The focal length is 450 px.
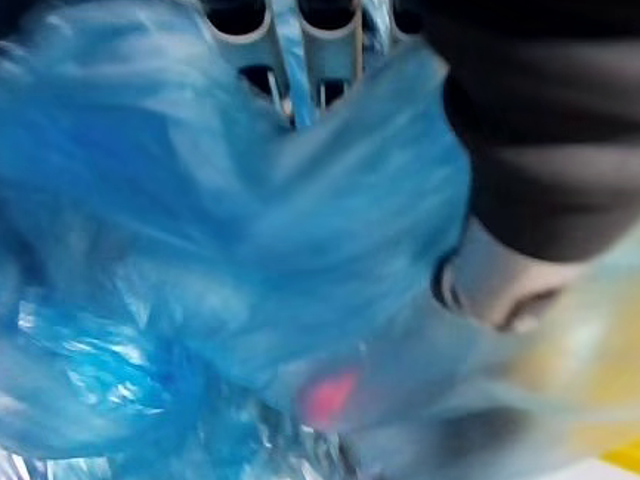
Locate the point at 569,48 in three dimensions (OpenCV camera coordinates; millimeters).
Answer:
(29, -22, 47)

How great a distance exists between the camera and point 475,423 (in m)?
0.183

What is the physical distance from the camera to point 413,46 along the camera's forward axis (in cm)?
12.0

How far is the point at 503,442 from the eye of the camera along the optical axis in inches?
7.62

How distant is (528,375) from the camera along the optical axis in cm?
15.4

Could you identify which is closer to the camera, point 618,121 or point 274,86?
point 618,121

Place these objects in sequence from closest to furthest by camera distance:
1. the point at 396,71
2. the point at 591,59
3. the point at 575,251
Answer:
1. the point at 591,59
2. the point at 575,251
3. the point at 396,71

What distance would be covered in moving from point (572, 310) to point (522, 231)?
10.6 cm

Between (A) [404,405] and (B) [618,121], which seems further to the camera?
(A) [404,405]

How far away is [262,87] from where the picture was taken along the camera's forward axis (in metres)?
0.126

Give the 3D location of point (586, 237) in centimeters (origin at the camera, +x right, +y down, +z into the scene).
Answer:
(4.4, 0.0, 6.8)

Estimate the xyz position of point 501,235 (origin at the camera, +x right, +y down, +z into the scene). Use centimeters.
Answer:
(3.3, -0.1, 7.6)

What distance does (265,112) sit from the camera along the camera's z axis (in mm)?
140

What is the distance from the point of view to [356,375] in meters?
0.161

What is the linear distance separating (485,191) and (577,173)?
16 millimetres

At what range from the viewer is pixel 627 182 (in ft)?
0.187

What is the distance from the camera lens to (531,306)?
9.1 centimetres

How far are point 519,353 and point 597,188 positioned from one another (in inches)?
3.97

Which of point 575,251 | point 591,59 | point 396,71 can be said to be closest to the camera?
point 591,59

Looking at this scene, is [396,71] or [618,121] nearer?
[618,121]

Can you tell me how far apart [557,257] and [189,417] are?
202mm

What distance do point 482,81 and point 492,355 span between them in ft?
0.351

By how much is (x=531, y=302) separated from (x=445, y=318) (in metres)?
0.050
